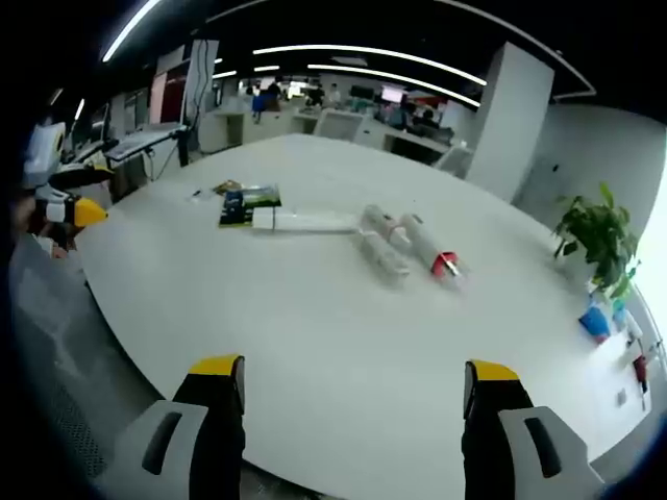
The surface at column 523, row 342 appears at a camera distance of 24 cm.
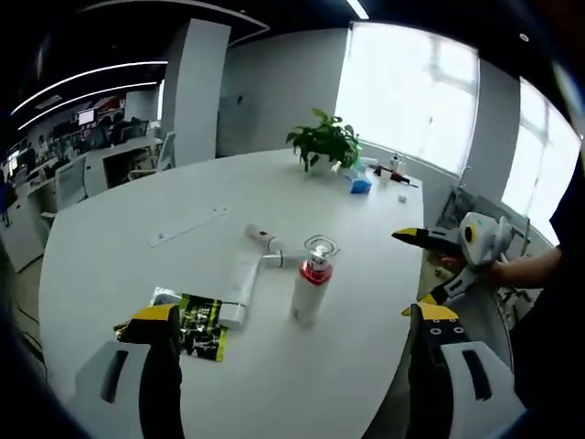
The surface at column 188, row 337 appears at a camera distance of 23 cm.
